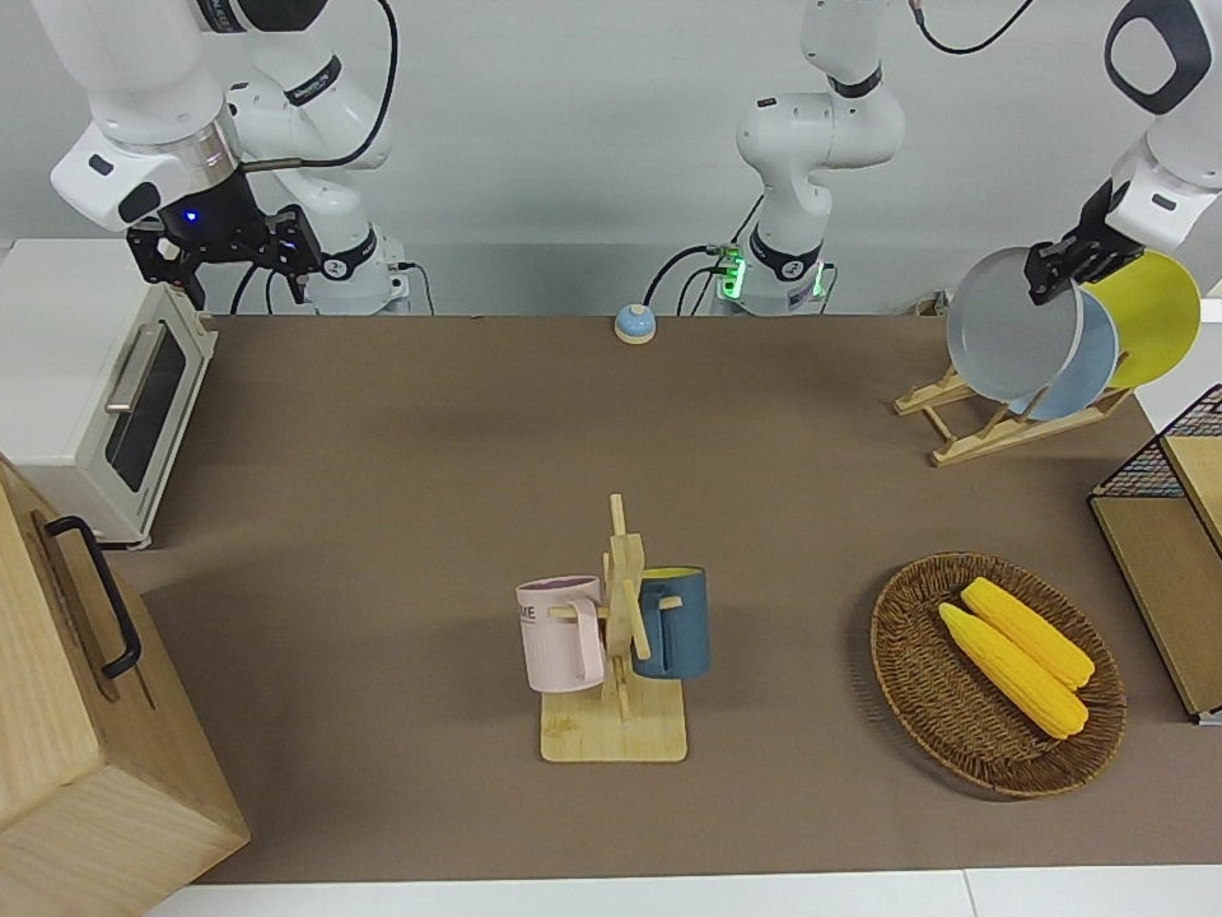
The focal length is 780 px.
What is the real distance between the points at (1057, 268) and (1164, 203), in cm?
15.7
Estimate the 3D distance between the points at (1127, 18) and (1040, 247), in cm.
22.0
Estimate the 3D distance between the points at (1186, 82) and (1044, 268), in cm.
21.1
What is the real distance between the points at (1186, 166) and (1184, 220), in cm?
4.8
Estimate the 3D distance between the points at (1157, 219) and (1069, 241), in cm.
11.5
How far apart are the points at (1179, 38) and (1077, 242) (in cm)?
20.5
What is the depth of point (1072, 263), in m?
0.850
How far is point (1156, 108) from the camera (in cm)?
70.2
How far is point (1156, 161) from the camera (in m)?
0.718
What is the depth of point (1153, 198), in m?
0.722
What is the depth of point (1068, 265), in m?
0.856
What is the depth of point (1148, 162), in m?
0.725
